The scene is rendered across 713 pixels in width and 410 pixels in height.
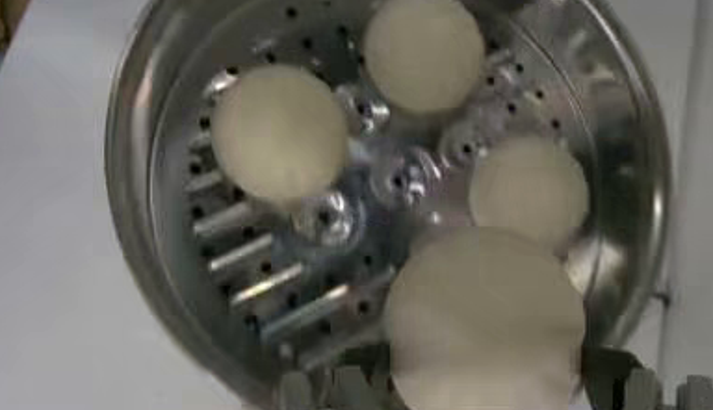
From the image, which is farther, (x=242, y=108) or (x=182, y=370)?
(x=182, y=370)

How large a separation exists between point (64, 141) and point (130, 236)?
0.871 ft

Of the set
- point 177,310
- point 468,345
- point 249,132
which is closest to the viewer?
point 468,345

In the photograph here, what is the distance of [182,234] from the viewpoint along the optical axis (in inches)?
13.99

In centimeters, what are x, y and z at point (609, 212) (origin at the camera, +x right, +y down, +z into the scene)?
(15.3, 0.4, 35.3)

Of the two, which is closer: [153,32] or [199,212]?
[153,32]

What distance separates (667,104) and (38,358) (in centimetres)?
60.1

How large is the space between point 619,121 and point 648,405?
0.238 meters

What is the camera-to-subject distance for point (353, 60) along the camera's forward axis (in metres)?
0.398

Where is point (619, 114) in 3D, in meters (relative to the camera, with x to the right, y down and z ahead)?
(0.158, -0.055, 0.352)

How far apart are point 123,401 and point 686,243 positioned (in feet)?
1.682

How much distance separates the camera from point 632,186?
0.344m

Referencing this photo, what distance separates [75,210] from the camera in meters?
0.507

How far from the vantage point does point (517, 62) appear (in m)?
0.399

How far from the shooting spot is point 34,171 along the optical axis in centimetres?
51.0

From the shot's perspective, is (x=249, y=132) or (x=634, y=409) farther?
(x=249, y=132)

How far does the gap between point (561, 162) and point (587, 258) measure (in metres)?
0.060

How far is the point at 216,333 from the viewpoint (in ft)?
1.118

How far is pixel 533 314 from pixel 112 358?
36.5 centimetres

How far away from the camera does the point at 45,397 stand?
0.472 m

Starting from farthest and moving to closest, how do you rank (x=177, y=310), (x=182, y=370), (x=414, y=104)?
(x=182, y=370), (x=414, y=104), (x=177, y=310)

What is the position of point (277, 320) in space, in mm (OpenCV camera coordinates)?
(-43, 65, 359)

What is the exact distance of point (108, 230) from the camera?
50.6 centimetres
